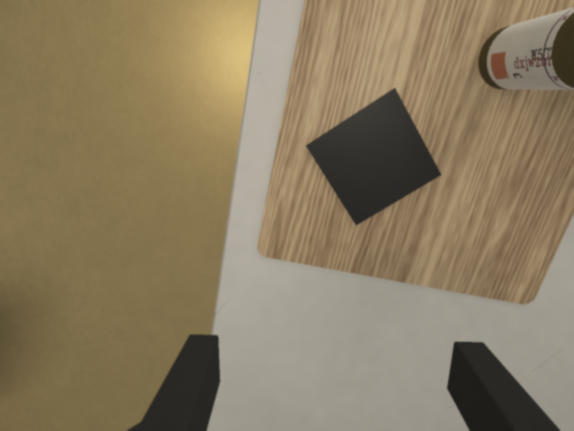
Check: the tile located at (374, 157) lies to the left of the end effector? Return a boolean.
False
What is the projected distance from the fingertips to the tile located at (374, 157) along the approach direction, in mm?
Around 240 millimetres to go.
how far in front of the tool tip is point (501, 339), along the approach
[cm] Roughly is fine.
25 centimetres from the fingertips.
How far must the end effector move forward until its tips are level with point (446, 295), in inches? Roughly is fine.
Around 10 inches forward.
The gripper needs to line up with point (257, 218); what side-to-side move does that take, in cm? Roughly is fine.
5 centimetres left to line up with point (257, 218).
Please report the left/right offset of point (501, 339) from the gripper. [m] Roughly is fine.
For point (501, 339): 0.21 metres right.
